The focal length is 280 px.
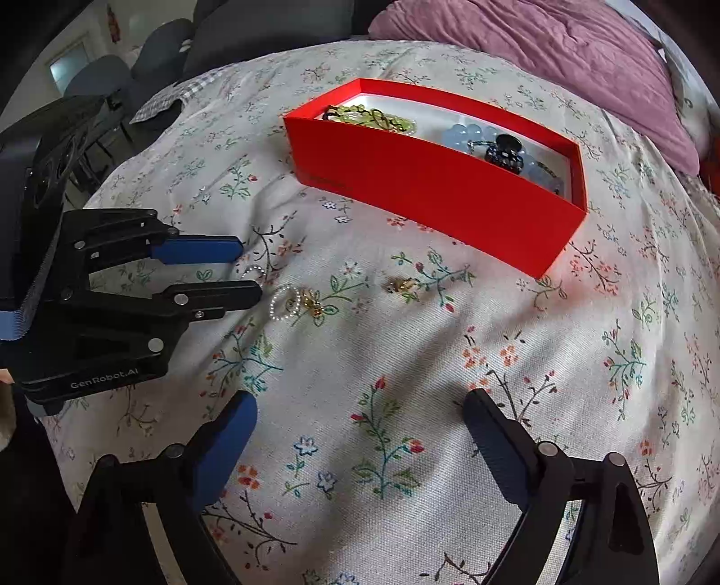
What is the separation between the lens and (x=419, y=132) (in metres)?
0.149

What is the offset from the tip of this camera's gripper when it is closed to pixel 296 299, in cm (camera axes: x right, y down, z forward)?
(-3.4, -4.5, 1.0)

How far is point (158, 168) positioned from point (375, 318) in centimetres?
33.4

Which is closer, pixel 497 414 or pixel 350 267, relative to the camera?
pixel 497 414

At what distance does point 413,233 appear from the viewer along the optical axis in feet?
0.504

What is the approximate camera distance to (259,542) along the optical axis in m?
0.085

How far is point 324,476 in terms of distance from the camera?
103 millimetres

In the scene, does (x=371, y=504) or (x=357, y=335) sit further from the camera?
(x=357, y=335)

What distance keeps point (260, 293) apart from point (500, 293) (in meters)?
0.126

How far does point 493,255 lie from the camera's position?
0.144 metres

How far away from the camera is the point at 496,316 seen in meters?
0.124

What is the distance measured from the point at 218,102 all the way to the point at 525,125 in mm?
537

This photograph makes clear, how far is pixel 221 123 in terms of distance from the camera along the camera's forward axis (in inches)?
10.31

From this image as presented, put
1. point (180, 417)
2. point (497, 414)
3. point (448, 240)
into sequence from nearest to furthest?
point (497, 414)
point (180, 417)
point (448, 240)

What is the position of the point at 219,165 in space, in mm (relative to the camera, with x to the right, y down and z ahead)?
(-126, -135, 199)

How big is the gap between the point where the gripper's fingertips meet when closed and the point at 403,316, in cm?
4.1

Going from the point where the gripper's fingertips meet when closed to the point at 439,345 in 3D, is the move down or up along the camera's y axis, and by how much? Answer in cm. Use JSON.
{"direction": "up", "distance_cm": 2.3}

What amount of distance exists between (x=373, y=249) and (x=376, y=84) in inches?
5.91

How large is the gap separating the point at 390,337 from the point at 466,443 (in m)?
0.058

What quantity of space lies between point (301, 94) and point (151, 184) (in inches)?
8.32

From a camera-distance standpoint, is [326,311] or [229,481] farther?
[326,311]

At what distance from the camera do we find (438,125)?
6.06 inches

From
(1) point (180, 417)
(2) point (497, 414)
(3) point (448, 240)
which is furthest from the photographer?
(3) point (448, 240)

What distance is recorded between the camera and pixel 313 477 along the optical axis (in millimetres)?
103

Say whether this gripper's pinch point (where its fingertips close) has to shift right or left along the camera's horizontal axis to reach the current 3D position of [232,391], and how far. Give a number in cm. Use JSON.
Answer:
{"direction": "left", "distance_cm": 6.2}

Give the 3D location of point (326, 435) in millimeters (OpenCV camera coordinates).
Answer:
(-15, 51, 111)

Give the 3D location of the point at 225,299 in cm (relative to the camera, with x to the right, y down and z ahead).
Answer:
(-6.7, -0.8, 12.6)
